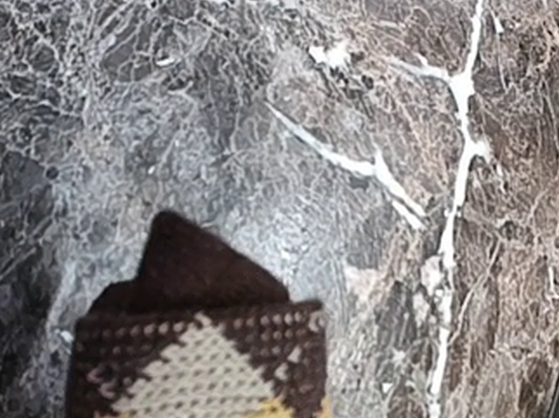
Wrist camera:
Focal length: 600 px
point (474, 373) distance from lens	9 inches
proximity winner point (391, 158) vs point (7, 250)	point (7, 250)
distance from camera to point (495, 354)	9 inches
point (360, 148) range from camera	8 inches
